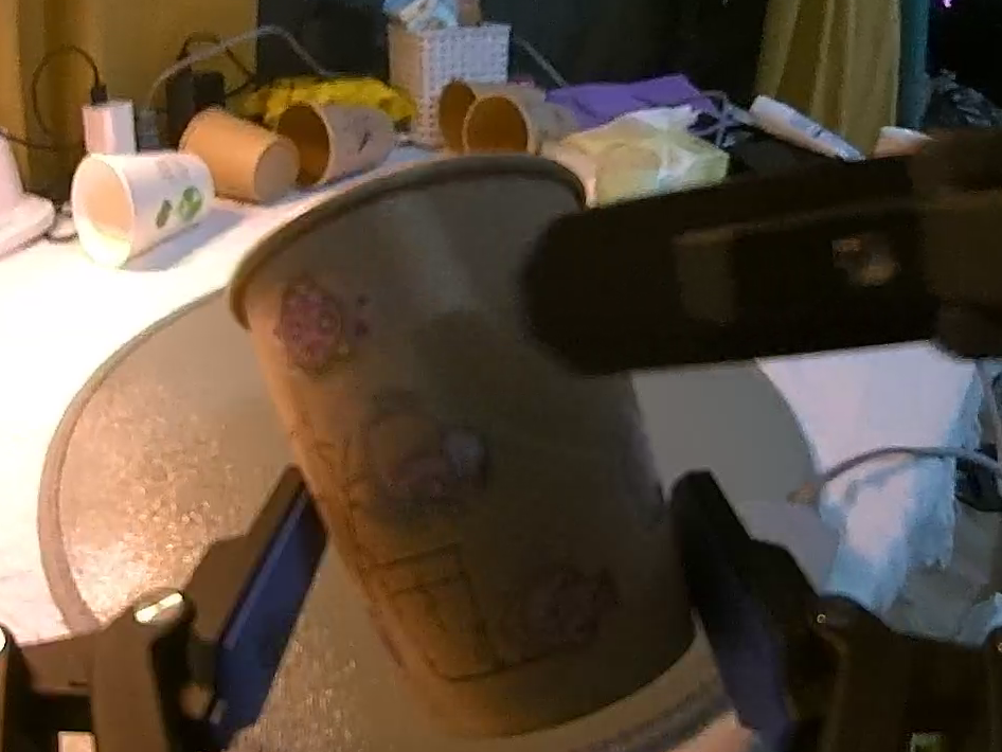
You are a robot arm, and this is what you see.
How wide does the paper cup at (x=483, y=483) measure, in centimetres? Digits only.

5.4

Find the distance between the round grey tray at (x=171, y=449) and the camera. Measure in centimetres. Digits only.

22.6

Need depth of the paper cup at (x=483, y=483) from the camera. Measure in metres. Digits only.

0.087

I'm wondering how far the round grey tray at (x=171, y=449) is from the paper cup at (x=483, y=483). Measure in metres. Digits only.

0.187

